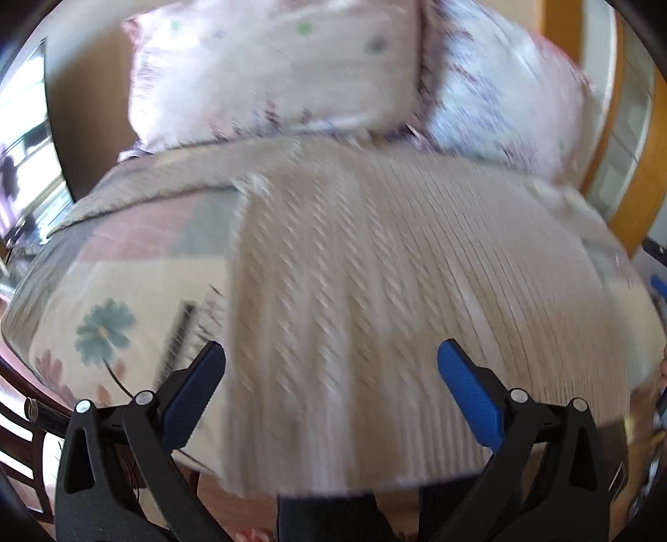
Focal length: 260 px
depth of point (368, 336)
Report lengths in metres. Just the number. -> 0.160
Distance between the floral bedspread seen at (113, 292) and point (129, 157) please
Report lengths in metres. Just the number. -> 0.427
Any beige ribbed knit garment in view? (Y/N) -> Y.
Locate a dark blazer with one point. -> Not found.
